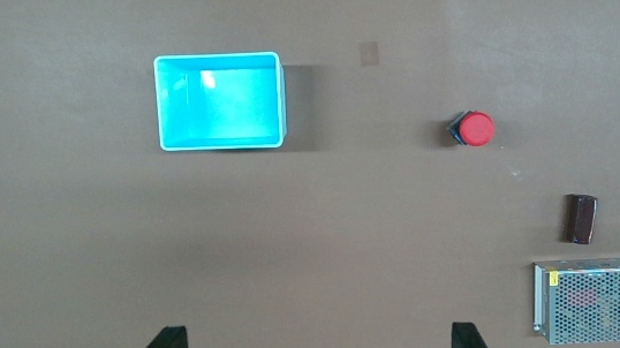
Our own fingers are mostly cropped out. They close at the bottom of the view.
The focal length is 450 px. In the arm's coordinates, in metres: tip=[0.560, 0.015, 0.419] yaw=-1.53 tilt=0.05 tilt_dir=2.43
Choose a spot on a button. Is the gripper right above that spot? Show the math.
Button: at (474, 128)
Spot straight below the gripper: (353, 173)
Gap right in the picture ≈ 0.140 m
Gap up in the picture ≈ 0.059 m
Picture right, in the arm's axes = (cos(yaw), sin(yaw)) = (cos(-1.53), sin(-1.53)) = (0.041, -0.999)
Picture up, in the arm's axes = (-sin(yaw), cos(yaw)) = (0.999, 0.041)
Move = gap right · picture right + gap up · picture up = 0.140 · (0.041, -0.999) + 0.059 · (0.999, 0.041) = (0.065, -0.137) m
New position = tip + move = (0.560, 0.015) + (0.065, -0.137) = (0.625, -0.122) m
Distance to move = √(0.065² + (-0.137)²) = 0.152 m
Lined up (within 0.02 m)? 0.152 ≥ 0.02, so no
